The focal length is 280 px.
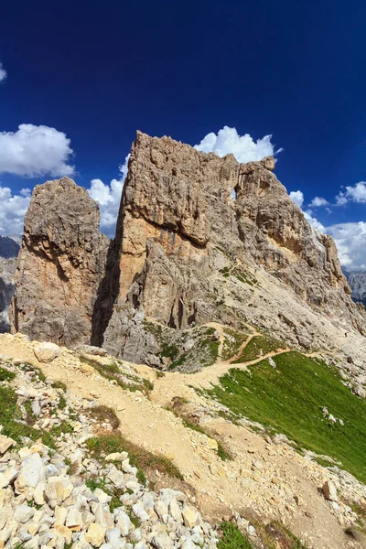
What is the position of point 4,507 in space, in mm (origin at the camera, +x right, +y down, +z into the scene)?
(-4979, 6481, 7766)

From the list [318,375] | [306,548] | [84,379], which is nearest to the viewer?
[306,548]

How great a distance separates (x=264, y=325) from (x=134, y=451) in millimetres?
62812

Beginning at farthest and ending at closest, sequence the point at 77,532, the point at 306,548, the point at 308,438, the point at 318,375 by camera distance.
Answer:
the point at 318,375 → the point at 308,438 → the point at 306,548 → the point at 77,532

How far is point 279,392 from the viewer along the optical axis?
41.8m

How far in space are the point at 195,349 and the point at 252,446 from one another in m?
31.5

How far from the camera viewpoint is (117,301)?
7956 centimetres

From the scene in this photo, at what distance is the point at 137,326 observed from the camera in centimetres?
6203

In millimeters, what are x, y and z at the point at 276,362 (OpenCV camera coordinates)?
(16933, 15942, 50375)

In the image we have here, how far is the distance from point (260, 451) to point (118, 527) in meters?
14.1

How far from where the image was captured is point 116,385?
70.6 feet

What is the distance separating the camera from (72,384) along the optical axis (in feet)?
62.0

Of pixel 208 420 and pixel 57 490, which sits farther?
pixel 208 420

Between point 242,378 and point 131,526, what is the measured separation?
34169 mm

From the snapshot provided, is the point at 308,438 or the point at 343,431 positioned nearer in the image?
the point at 308,438

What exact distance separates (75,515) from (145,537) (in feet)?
8.15

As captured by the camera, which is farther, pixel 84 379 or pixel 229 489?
pixel 84 379

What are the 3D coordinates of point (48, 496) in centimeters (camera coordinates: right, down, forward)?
(-420, 695, 874)

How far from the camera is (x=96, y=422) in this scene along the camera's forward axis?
15.5m

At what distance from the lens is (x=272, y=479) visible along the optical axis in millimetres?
16516

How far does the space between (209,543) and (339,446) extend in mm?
31684

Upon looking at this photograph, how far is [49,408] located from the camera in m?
14.8

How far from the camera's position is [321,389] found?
48.4m
